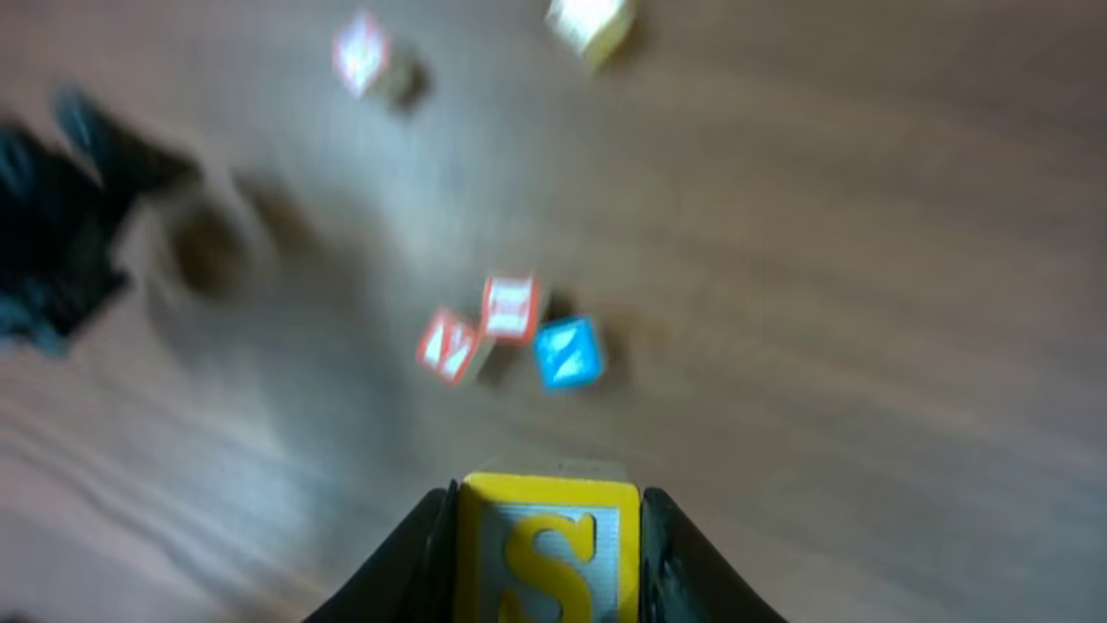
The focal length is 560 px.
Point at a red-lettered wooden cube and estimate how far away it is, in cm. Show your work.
Location: (516, 300)
Opposite edges: (511, 341), (517, 277)
Span in pixels = √((517 − 511)² + (341 − 277)²) = 64 px
Real span ≈ 3.4 cm
Distance = focal length × real span ÷ span in pixels = 560 × 3.4 ÷ 64 = 29.8 cm
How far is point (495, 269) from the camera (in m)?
0.333
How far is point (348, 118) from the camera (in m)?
0.354
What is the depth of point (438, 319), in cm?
30.9
